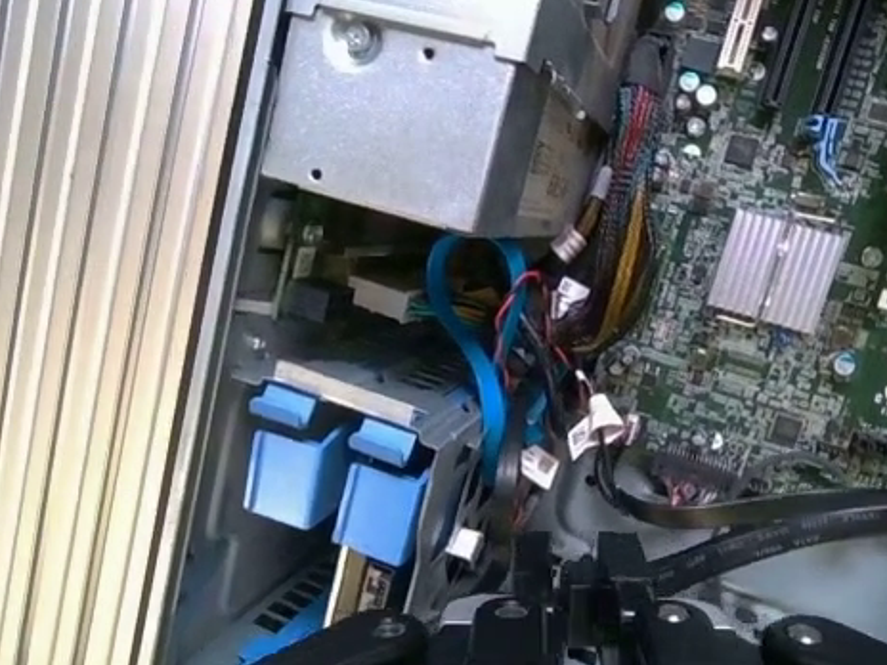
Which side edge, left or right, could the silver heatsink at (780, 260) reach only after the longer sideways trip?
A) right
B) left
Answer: B) left
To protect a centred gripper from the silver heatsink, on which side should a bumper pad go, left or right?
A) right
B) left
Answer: A) right
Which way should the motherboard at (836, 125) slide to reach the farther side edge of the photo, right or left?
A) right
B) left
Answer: B) left
